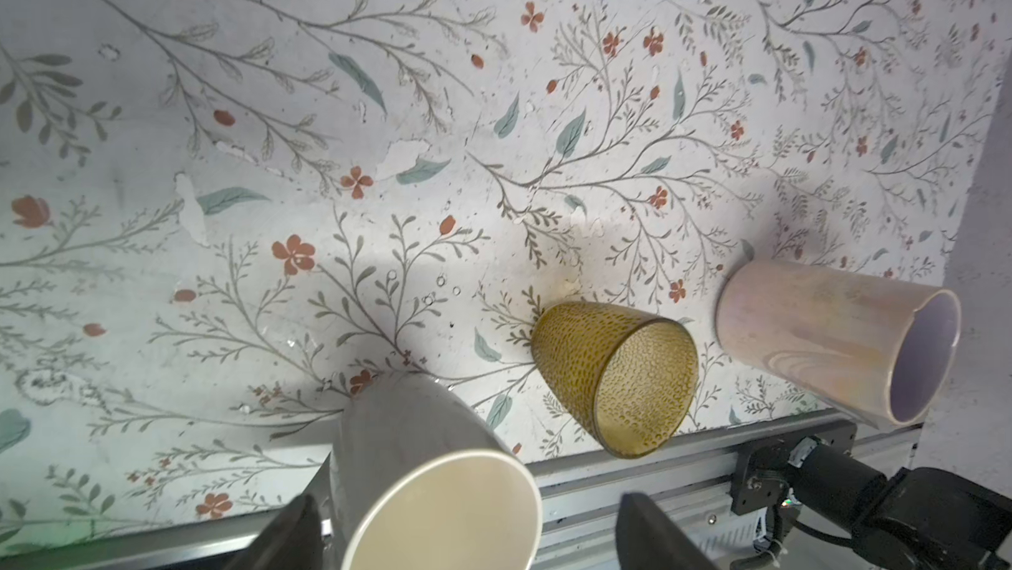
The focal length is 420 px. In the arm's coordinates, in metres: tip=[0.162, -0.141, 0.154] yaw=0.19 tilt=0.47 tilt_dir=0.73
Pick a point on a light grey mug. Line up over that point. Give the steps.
Light grey mug: at (429, 465)
Where the gripper would land: (358, 317)
Gap right in the picture ≈ 0.006 m
Gap up in the picture ≈ -0.022 m
Picture right, in the arm's axes = (cos(yaw), sin(yaw)) = (cos(0.19), sin(0.19)) = (0.982, 0.189)
Picture up, in the arm's axes = (-sin(yaw), cos(yaw)) = (-0.189, 0.982)
Move = gap right · picture right + gap up · picture up = 0.006 · (0.982, 0.189) + (-0.022) · (-0.189, 0.982) = (0.010, -0.020) m
Target = tip + move = (0.162, -0.141) + (0.010, -0.020) = (0.172, -0.161) m
Distance to move = √(0.010² + (-0.020)²) = 0.022 m
Already lined up (within 0.02 m)? 0.022 ≥ 0.02, so no
